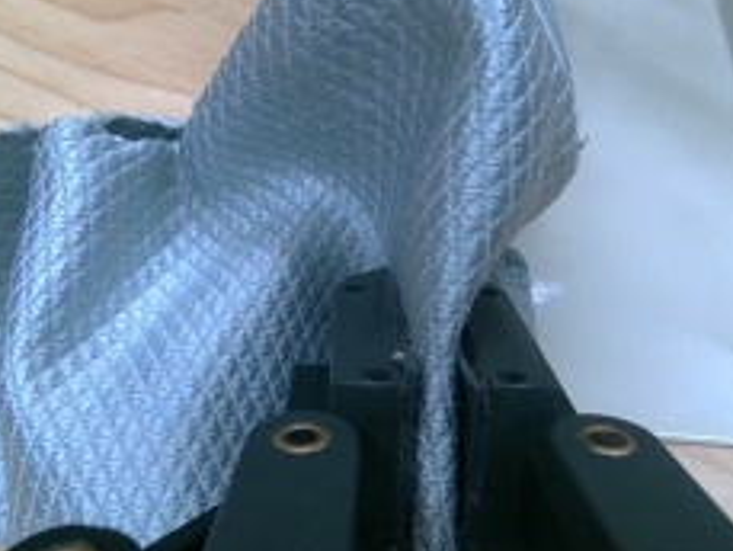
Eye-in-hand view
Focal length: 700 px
### Let me know the depth of the spot at (100, 280). Give it in mm. Roughly is fine.
96

### Between the spot at (1, 267) and the spot at (158, 56), which is further from where the shot was taken?
spot at (158, 56)

### The spot at (708, 126) is how far from the camera in mm? Roughly is fine.
156

### What is the direct line distance between the spot at (683, 126) and the spot at (100, 280) in mm? Roughly is fine.
127

### Depth estimate for the spot at (683, 126), please. Give it in mm. Roughly is fine.
155

### Judging by depth only, is the spot at (49, 414) nearer to the viewer than the spot at (625, 171)?
Yes.

### Measure the straight-line distance from the spot at (1, 267) to the spot at (158, 56). Give it in mm. Roughly is fine.
77

